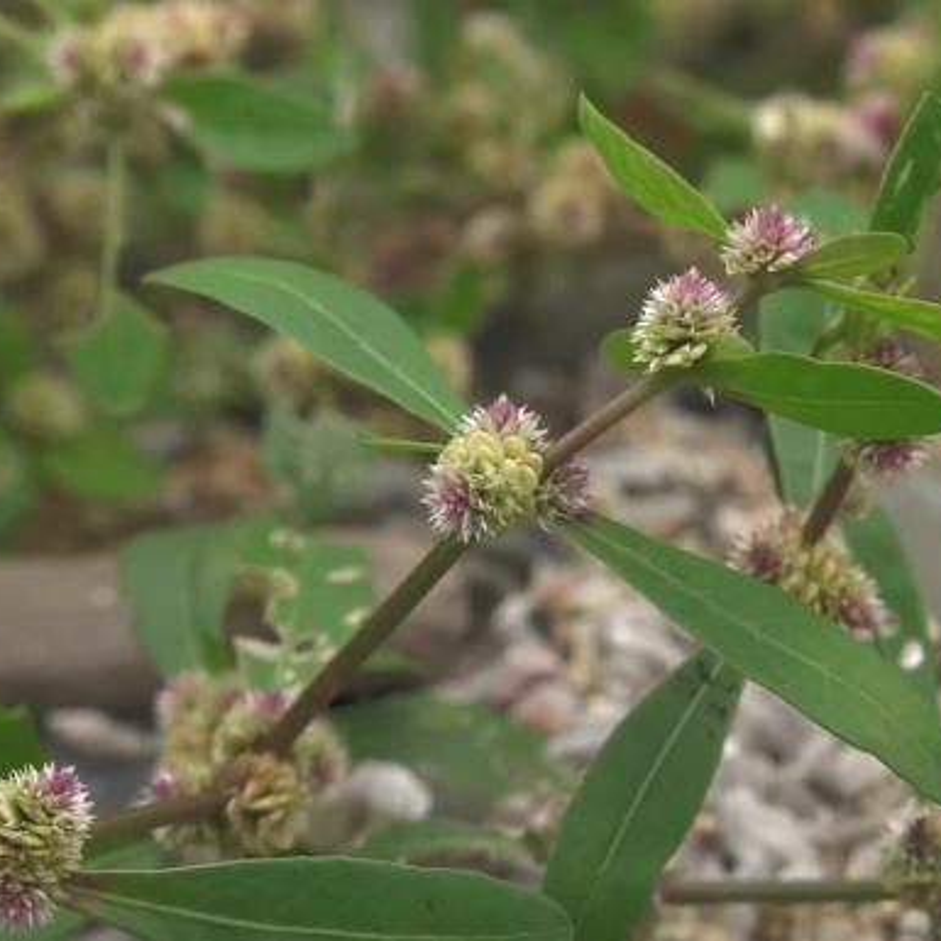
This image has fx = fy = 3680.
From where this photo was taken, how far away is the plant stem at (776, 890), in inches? Its depth is about 13.7 in.
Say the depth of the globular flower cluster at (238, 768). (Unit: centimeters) Looks like 33.9 cm.
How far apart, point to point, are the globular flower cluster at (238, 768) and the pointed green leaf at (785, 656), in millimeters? That's roughly 56 mm.
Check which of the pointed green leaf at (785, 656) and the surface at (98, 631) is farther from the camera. It would be the surface at (98, 631).
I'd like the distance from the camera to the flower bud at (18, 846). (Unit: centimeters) The camera is 30.8 cm from the flower bud at (18, 846).
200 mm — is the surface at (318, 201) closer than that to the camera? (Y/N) N
